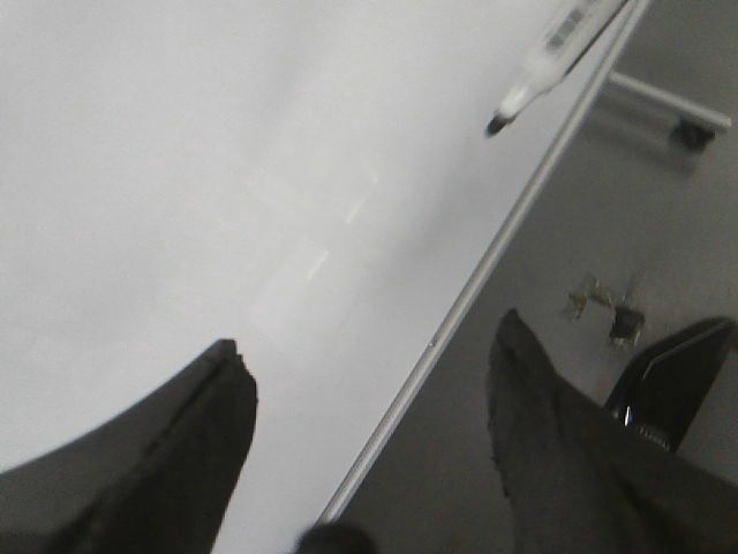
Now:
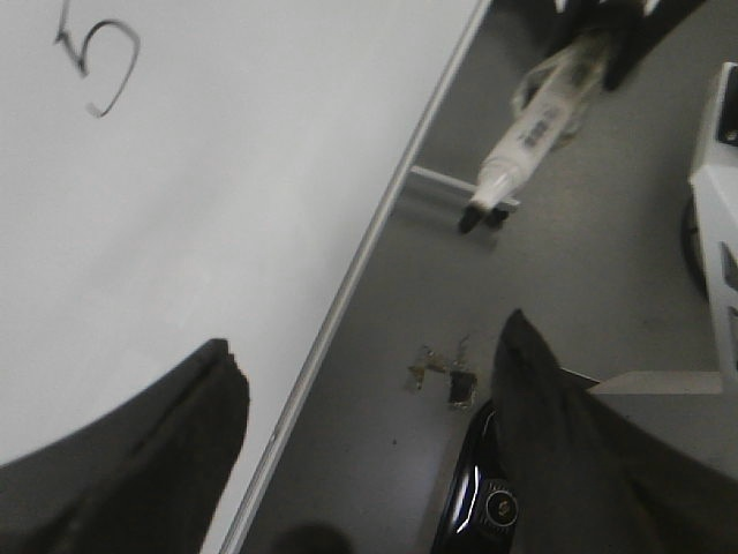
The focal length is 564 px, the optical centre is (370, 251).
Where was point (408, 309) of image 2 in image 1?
[578, 234]
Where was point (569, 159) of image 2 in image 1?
out of view
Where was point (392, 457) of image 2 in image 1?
hidden
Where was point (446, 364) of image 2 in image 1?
[612, 297]
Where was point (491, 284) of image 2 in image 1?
[682, 218]
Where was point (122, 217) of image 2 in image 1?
[307, 120]
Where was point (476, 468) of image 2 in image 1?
[628, 409]
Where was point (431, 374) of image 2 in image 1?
[594, 305]
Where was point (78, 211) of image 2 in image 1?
[269, 112]
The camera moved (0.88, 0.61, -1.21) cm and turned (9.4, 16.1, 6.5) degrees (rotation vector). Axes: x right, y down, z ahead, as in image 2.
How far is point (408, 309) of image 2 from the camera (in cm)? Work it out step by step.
In image 1: (578, 234)
Lens distortion: small
Corrected for the turn = (578, 234) rotated by (-9.4, -16.1, -6.5) degrees = (414, 312)
Disparity in x = 414 - 408 = 6 px, too small to triangulate
Depth ≈ 119.0 cm
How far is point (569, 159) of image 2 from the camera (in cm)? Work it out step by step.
In image 1: out of view, so can't triangulate
Depth ≈ 134.7 cm
